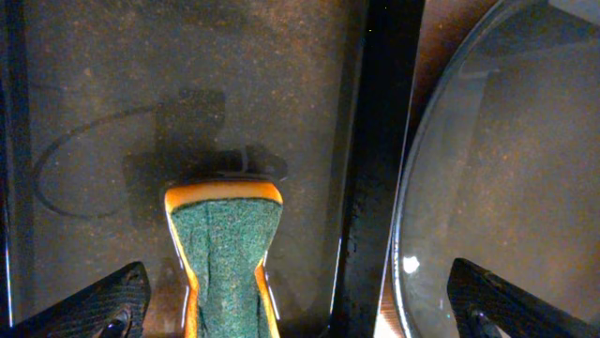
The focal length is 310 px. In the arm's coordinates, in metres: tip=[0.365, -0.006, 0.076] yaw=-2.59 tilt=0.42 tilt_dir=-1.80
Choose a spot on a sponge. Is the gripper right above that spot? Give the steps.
Sponge: at (225, 249)
Where the gripper would land: (266, 225)
Offset right in the picture ≈ -0.020 m
Offset up in the picture ≈ -0.009 m
Picture right, in the arm's axes = (cos(yaw), sin(yaw)) = (cos(-2.59), sin(-2.59)) = (-0.852, -0.524)
Picture up, in the arm's axes = (-sin(yaw), cos(yaw)) = (0.524, -0.852)
Move = offset right × picture right + offset up × picture up = -0.020 × (-0.852, -0.524) + (-0.009) × (0.524, -0.852) = (0.012, 0.018) m
Goal = tip + move = (0.365, -0.006) + (0.012, 0.018) = (0.377, 0.012) m
Distance to move = √(0.012² + 0.018²) = 0.022 m
Lined up (within 0.02 m)? 0.022 ≥ 0.02, so no
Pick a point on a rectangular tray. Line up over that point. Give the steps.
Rectangular tray: at (112, 112)
Where the gripper would land: (266, 225)
Offset right in the picture ≈ -0.068 m
Offset up in the picture ≈ 0.052 m
Picture right, in the arm's axes = (cos(yaw), sin(yaw)) = (cos(-2.59), sin(-2.59)) = (-0.852, -0.524)
Picture up, in the arm's axes = (-sin(yaw), cos(yaw)) = (0.524, -0.852)
Move = offset right × picture right + offset up × picture up = -0.068 × (-0.852, -0.524) + 0.052 × (0.524, -0.852) = (0.085, -0.009) m
Goal = tip + move = (0.365, -0.006) + (0.085, -0.009) = (0.450, -0.015) m
Distance to move = √(0.085² + (-0.009)²) = 0.085 m
Lined up before moving (within 0.02 m)? 0.085 ≥ 0.02, so no
